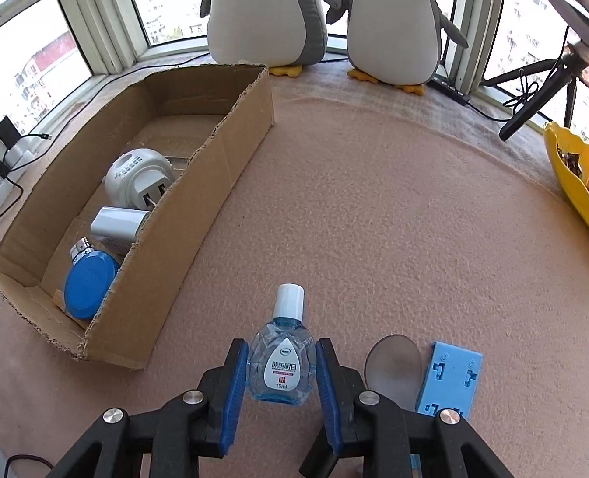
[request] the spot at <376, 295> further than 35 centimetres from cam
[reply] no
[request] Depth to the spot at <468, 230>, please. Tell me briefly.
[reply] The spot at <468, 230> is at a depth of 18.3 centimetres.
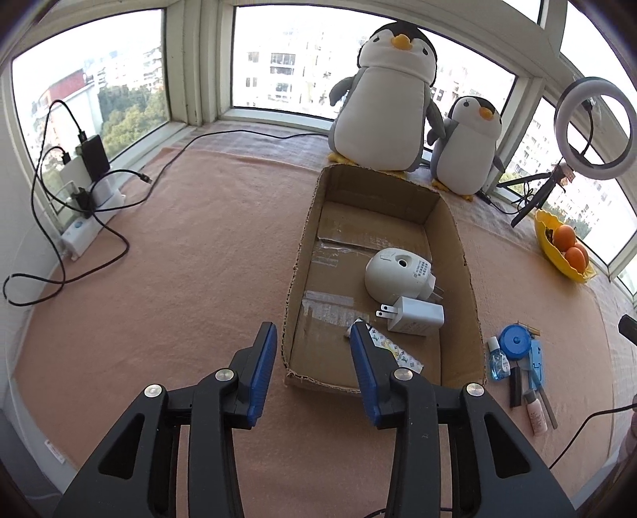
[request] the spot at <142, 195> further than 20 centimetres from cam
[reply] yes
[request] Depth to the spot at <390, 389>, please. Tell me briefly.
[reply] The spot at <390, 389> is at a depth of 7.4 centimetres.
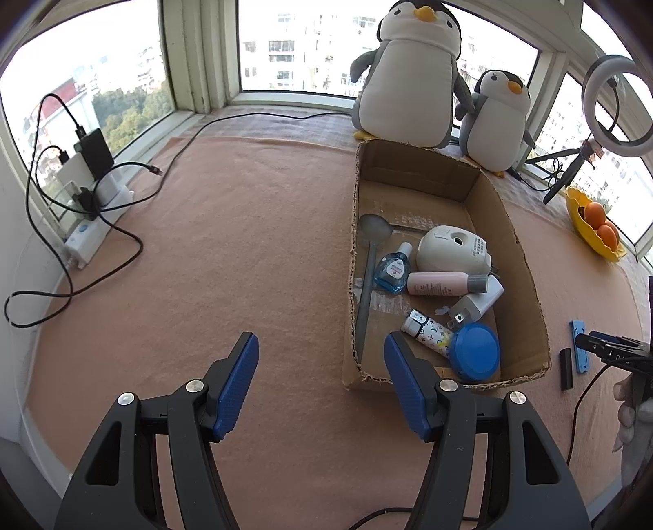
[request] the spot at <380, 182> further than 20 centimetres from cam
[reply] yes
[request] Depth to the spot at <158, 93>, please. Tell me briefly.
[reply] The spot at <158, 93> is at a depth of 33.3 centimetres.
